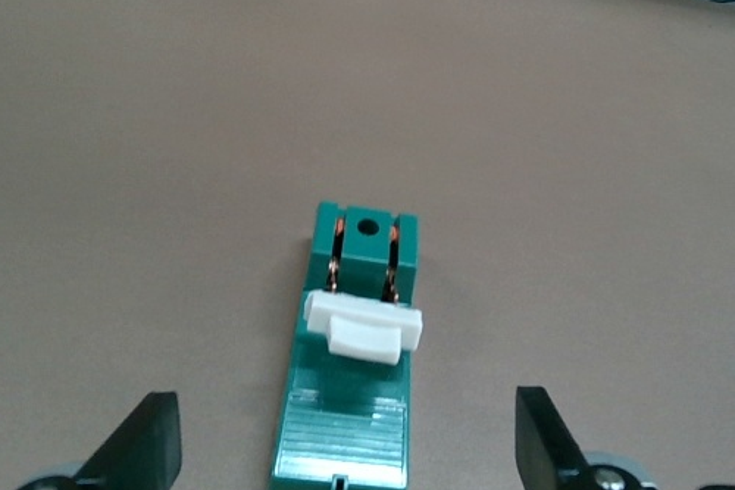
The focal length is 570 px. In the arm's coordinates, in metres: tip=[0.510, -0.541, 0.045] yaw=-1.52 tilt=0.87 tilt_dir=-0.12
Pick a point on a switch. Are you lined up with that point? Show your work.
Switch: pixel (347, 381)
Where the gripper would land if it went straight down: (341, 427)
Gap right in the picture ≈ 0.001 m
Gap up in the picture ≈ 0.015 m
Picture right, in the arm's axes = (cos(yaw), sin(yaw)) = (cos(-1.52), sin(-1.52)) = (0.051, -0.999)
Picture up, in the arm's axes = (-sin(yaw), cos(yaw)) = (0.999, 0.051)
Move = gap right · picture right + gap up · picture up = 0.001 · (0.051, -0.999) + 0.015 · (0.999, 0.051) = (0.015, 0.000) m
Goal = tip + move = (0.510, -0.541) + (0.015, 0.000) = (0.525, -0.541) m
Distance to move = √(0.015² + 0.000²) = 0.015 m
Lined up (within 0.02 m)? 0.015 < 0.02, so yes
